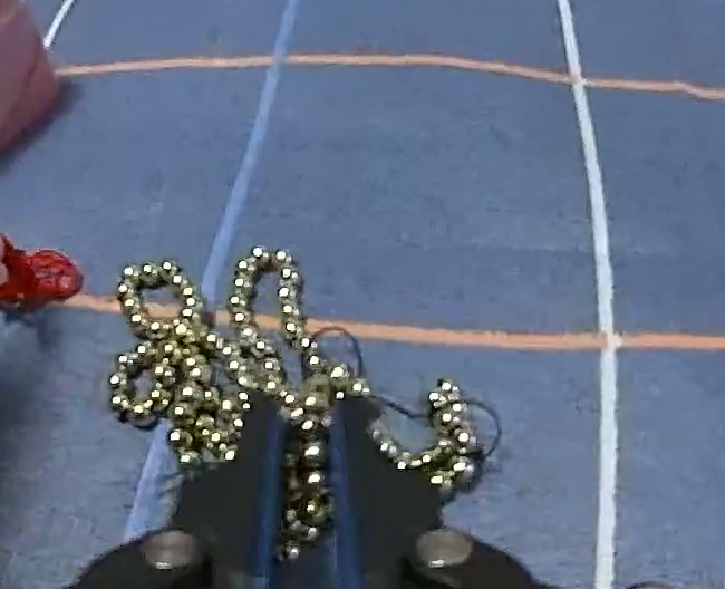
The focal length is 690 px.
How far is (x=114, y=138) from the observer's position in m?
0.189

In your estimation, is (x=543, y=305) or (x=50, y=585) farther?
(x=543, y=305)

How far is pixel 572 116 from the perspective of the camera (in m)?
0.185

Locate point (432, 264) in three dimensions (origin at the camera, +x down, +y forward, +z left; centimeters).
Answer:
(-0.7, 16.0, -1.6)

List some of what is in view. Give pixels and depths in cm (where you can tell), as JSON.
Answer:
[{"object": "blue checked cloth", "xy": [540, 151], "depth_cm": 17.8}, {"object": "silver bead necklace", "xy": [204, 350]}]

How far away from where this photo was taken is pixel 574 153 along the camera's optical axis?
0.582 ft

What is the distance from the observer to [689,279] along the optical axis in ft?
0.505

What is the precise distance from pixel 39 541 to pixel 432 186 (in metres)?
0.125

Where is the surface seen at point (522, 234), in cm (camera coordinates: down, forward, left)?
(-1.4, 16.4, -3.9)

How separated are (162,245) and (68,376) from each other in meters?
0.041

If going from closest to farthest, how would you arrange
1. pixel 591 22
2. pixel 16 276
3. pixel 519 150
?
1. pixel 16 276
2. pixel 519 150
3. pixel 591 22

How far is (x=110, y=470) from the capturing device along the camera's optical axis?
0.440 feet

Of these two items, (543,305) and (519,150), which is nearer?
(543,305)

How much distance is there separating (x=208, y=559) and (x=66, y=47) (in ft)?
0.657

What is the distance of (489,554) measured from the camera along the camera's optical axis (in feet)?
0.268

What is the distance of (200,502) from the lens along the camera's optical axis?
0.093m

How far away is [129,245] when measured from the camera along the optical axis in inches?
6.59

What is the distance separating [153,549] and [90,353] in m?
0.083
